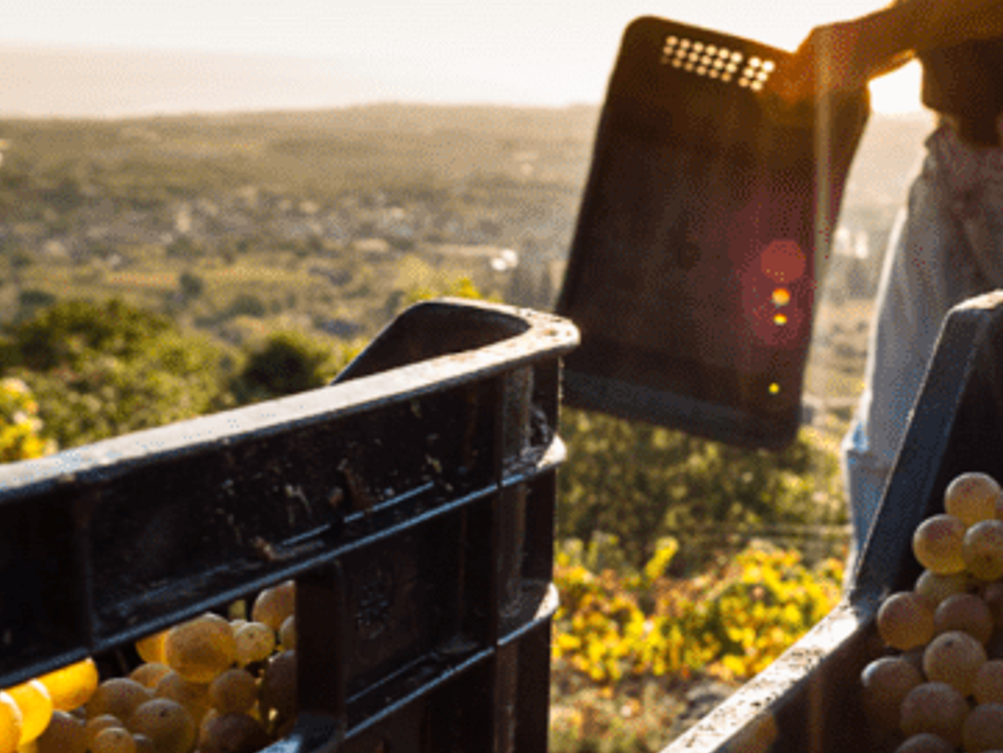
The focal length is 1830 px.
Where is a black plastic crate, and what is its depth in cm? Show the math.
Pixel: (704, 237)
Edges: (684, 432), (720, 31)
Span in the image = sqrt((720 - 684)^2 + (432 - 31)^2) = 403 px
True span: about 54.8 cm
Depth = focal length * true span / span in the image = 1830 * 54.8 / 403 = 248.8 cm
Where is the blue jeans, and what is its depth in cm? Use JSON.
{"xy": [984, 254], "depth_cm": 248.0}
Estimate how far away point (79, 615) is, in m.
0.777
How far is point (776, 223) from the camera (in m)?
2.465
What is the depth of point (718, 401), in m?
2.525
